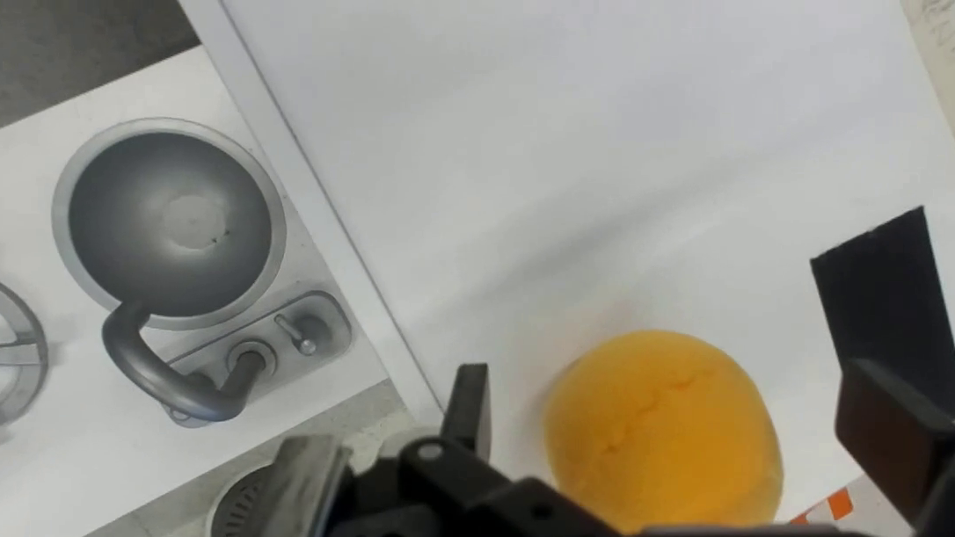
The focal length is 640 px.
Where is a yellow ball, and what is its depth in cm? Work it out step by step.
Location: (659, 429)
Edges: (545, 437), (770, 423)
Size in the image = √((770 − 545)² + (437 − 423)²) = 225 px
Real size ≈ 6.2 cm
Depth = focal length × real size ÷ size in the image = 640 × 6.2 ÷ 225 = 17.6 cm
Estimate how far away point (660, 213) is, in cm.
20.9
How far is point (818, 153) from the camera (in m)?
0.219
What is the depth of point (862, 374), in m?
0.152
